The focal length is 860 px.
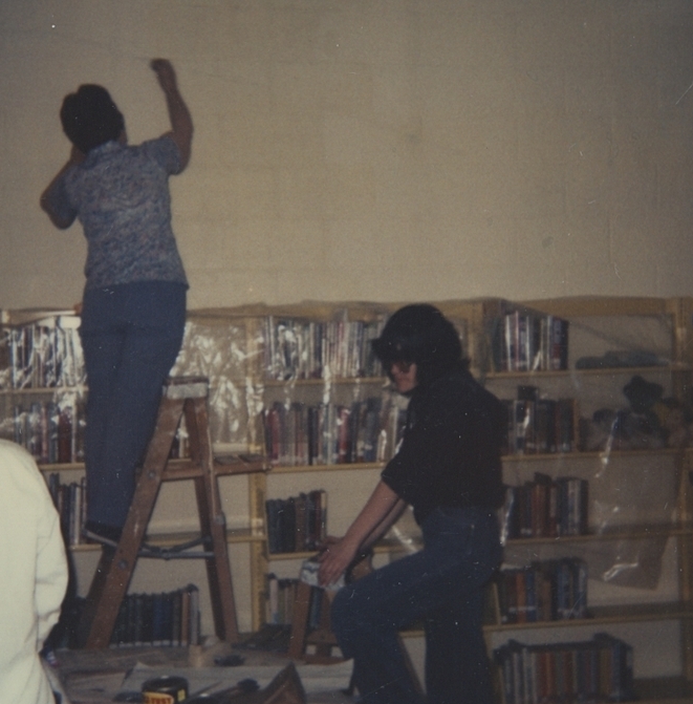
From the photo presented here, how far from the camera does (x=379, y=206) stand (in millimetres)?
3680

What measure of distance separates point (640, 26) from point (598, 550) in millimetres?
2278

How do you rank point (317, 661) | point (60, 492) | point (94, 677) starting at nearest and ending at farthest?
point (94, 677) → point (317, 661) → point (60, 492)

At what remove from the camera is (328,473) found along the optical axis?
12.0ft

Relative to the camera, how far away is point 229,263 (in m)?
3.57

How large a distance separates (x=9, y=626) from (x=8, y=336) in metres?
2.10

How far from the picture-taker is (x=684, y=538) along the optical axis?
11.9 ft

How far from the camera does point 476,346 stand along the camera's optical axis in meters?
3.51

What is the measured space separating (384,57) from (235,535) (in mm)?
2079

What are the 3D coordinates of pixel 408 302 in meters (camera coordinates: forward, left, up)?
(3.71, -0.27, 0.21)

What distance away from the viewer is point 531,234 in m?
3.79

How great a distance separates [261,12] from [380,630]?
2.49m

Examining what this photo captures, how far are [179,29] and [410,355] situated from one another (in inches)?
70.2

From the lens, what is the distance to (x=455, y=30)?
146 inches

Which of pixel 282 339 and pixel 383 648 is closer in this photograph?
pixel 383 648

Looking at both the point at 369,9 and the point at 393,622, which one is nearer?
the point at 393,622

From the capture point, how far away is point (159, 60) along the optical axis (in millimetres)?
3470

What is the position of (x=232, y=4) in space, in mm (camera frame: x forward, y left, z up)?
(3490, 461, 1398)

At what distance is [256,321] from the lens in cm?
330

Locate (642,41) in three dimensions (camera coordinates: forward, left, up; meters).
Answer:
(3.83, -1.30, 1.37)

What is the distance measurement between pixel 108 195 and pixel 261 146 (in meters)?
1.01

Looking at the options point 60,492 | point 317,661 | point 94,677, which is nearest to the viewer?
point 94,677
